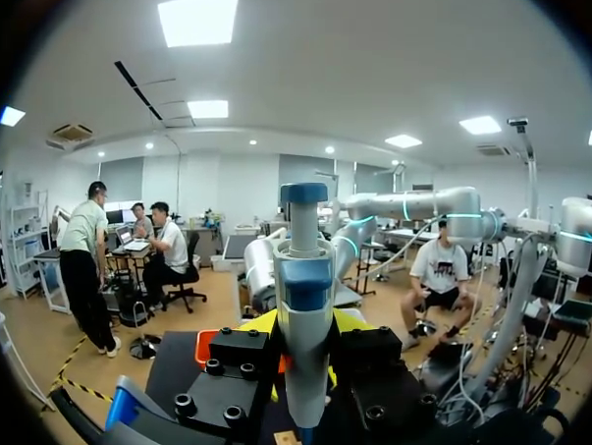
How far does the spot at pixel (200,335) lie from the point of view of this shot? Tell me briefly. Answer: That's 51 cm.
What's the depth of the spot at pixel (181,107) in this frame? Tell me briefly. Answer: The spot at pixel (181,107) sits about 235 cm away.
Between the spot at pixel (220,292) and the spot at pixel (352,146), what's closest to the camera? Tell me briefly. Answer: That would be the spot at pixel (220,292).
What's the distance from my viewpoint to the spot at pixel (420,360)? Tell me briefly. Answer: Roughly 124 cm from the viewpoint.
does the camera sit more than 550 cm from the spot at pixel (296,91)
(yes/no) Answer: no
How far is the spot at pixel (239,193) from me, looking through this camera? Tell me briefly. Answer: The depth is 515 cm.
